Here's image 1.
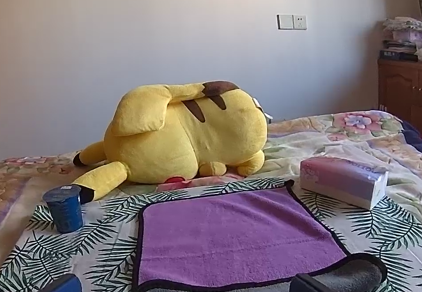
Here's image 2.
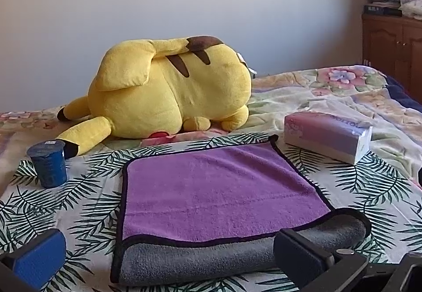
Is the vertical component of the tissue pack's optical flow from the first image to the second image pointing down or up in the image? up
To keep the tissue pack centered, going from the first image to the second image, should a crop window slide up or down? up
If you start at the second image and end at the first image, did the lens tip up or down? up
